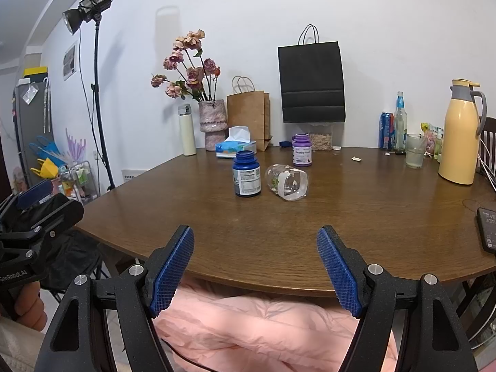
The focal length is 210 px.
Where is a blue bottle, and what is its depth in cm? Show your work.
Location: (246, 172)
Edges: (245, 150), (248, 196)
Span in pixels = √((248 − 245)² + (196 − 150)²) = 46 px
Physical span ≈ 10.3 cm
Distance from the camera = focal length × physical span / span in pixels = 210 × 10.3 / 46 = 47.0 cm
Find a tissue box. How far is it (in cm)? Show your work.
Location: (225, 149)
Edges: (215, 149), (256, 149)
Span in pixels = 256 − 215 = 41 px
Physical span ≈ 16.2 cm
Distance from the camera = focal length × physical span / span in pixels = 210 × 16.2 / 41 = 83.0 cm
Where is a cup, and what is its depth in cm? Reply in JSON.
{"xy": [415, 143], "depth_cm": 53.8}
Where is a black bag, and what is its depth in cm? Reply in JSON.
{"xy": [311, 69], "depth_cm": 72.2}
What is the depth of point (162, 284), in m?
0.068
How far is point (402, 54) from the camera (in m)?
0.667
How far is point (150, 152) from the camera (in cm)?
123.0
